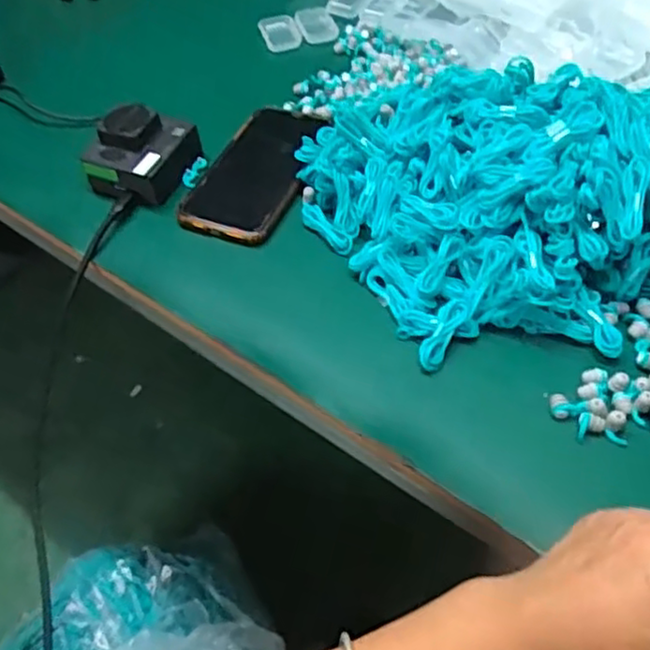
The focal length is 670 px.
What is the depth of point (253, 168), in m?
0.554
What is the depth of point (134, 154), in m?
0.538
